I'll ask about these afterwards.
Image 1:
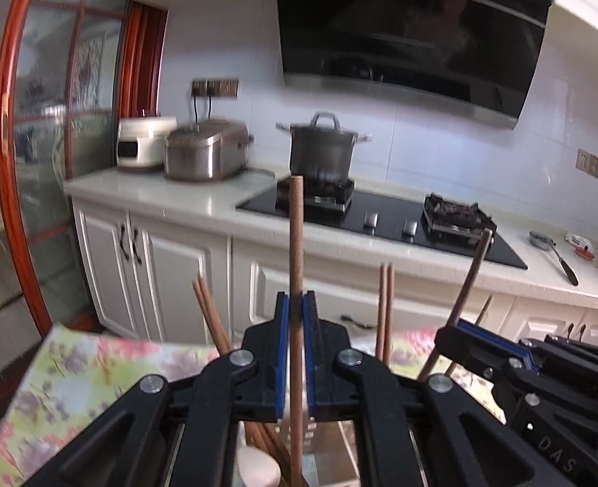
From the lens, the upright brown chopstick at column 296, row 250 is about 12.9 centimetres away.
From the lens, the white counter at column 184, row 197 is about 81.0 centimetres away.
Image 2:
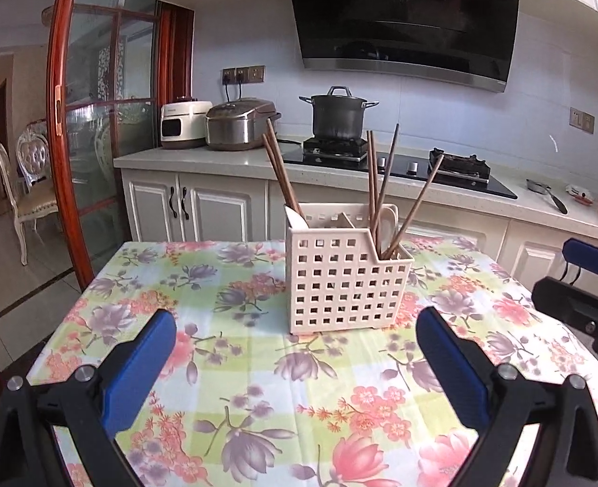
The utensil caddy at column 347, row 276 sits 32.5 centimetres from the camera.
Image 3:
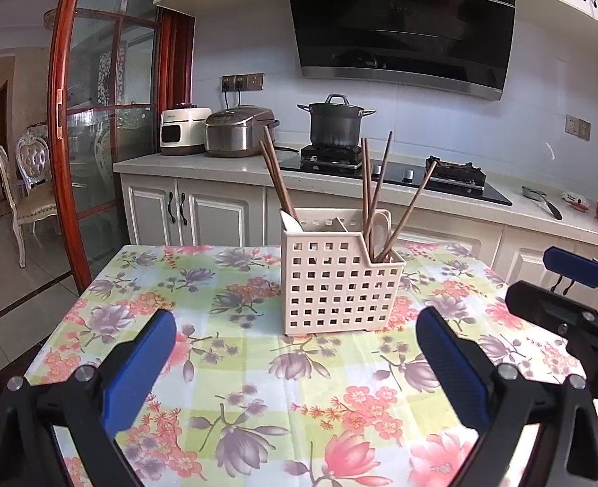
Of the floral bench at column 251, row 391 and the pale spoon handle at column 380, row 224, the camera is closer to the floral bench.
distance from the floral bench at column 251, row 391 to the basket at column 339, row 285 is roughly 15.9 centimetres
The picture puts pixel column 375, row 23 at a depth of 87.6 centimetres.
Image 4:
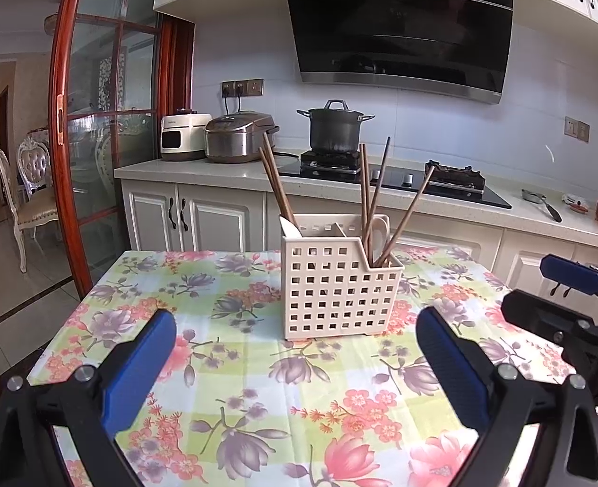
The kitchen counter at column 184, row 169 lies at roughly 105.0 centimetres from the camera.
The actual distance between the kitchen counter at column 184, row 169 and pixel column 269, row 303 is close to 81.5 centimetres.
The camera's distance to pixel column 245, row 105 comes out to 141.4 centimetres.
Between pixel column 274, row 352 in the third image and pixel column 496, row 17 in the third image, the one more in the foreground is pixel column 274, row 352 in the third image.
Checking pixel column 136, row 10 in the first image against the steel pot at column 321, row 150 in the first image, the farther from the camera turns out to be pixel column 136, row 10 in the first image.
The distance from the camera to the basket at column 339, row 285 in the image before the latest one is 34.2 centimetres.
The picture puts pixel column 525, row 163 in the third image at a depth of 103.7 centimetres.
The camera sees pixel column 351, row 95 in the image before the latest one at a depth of 122.1 centimetres.
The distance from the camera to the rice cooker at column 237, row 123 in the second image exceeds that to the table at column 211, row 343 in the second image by 73.8 centimetres.
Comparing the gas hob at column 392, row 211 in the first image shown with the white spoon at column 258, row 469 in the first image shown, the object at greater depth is the gas hob.
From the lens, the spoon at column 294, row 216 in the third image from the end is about 30.0 centimetres away.
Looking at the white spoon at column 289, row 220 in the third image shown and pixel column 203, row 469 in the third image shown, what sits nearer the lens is pixel column 203, row 469 in the third image shown.
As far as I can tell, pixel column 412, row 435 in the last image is 23.3 centimetres from the camera.
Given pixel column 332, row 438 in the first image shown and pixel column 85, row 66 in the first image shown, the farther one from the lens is pixel column 85, row 66 in the first image shown.
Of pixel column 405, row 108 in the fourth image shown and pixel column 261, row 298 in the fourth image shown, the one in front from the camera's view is pixel column 261, row 298 in the fourth image shown.
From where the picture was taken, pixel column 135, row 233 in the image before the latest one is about 123.6 centimetres away.
